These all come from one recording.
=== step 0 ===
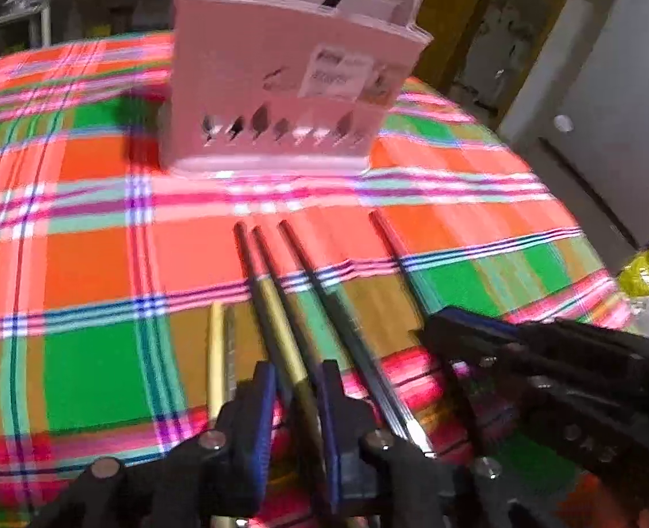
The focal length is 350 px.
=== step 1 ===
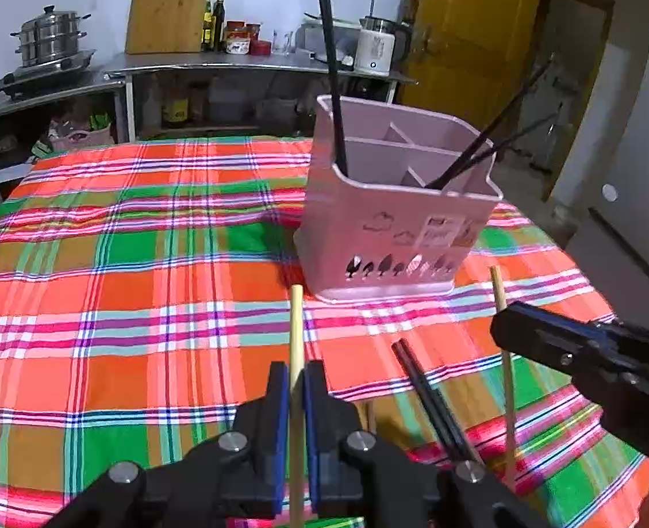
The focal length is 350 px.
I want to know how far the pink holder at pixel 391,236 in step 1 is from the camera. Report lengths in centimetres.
26.1
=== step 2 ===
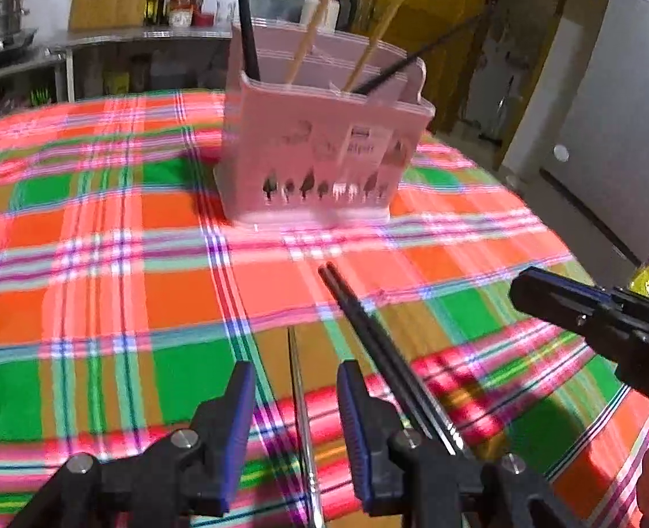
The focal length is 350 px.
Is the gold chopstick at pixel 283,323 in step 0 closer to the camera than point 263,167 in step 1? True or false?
true
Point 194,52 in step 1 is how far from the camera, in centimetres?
120.8
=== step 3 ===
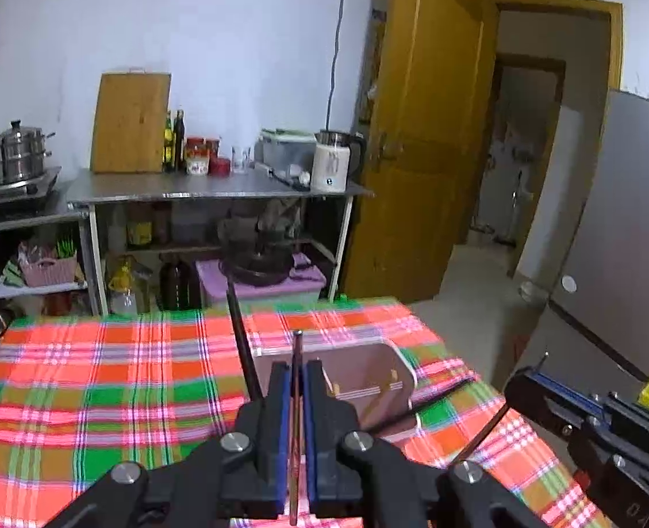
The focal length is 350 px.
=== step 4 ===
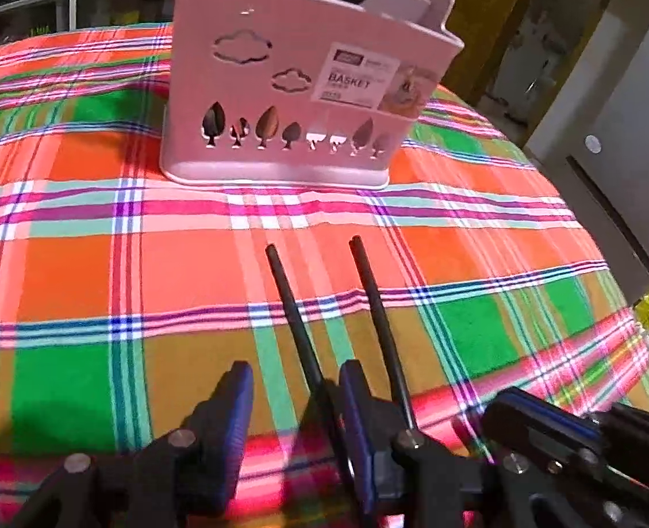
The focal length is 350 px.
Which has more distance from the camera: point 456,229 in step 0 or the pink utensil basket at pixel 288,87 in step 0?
point 456,229 in step 0
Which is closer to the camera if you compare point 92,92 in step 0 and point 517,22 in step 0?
point 92,92 in step 0
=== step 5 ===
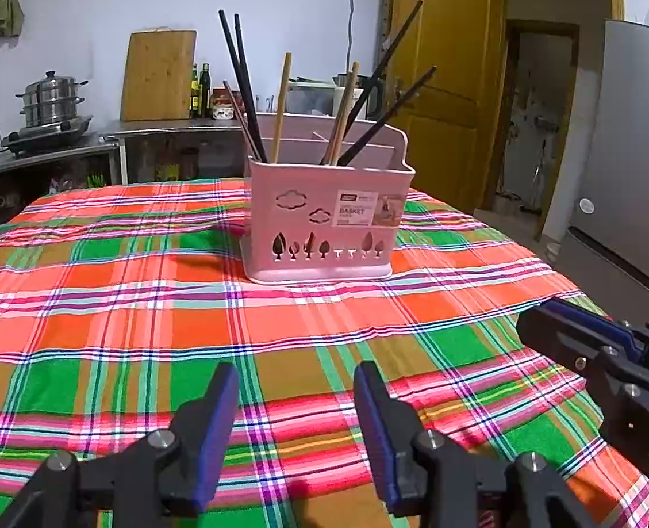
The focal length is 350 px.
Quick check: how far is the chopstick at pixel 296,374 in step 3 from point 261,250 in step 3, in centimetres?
145.2
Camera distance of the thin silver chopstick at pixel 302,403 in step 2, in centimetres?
16.7
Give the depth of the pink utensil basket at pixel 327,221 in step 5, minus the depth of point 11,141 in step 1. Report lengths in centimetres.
-54.6
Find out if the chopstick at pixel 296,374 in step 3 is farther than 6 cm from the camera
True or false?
true
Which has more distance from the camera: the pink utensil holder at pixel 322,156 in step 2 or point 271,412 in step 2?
pink utensil holder at pixel 322,156 in step 2
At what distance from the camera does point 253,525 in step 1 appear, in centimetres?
14.9
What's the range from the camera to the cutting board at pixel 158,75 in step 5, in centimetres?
129.4
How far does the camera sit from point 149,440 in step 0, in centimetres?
10.2
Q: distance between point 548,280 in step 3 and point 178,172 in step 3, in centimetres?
287.6
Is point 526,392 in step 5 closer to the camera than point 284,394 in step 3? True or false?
false
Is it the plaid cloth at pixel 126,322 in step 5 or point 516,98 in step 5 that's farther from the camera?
point 516,98 in step 5
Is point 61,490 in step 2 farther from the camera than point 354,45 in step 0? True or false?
false
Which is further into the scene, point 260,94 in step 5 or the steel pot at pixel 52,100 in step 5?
point 260,94 in step 5
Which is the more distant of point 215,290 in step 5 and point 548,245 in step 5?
point 548,245 in step 5
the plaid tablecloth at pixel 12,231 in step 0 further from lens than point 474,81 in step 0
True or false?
false
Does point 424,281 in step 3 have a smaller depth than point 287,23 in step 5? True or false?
false
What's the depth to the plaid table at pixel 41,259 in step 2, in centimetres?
17.7
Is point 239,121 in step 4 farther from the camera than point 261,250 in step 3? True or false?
false
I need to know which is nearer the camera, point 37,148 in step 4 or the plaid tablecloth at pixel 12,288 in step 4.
plaid tablecloth at pixel 12,288 in step 4
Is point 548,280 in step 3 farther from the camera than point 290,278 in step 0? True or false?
true
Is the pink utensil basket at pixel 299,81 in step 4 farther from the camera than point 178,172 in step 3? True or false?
false
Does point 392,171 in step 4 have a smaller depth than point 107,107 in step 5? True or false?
true
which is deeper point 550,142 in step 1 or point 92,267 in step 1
point 550,142 in step 1
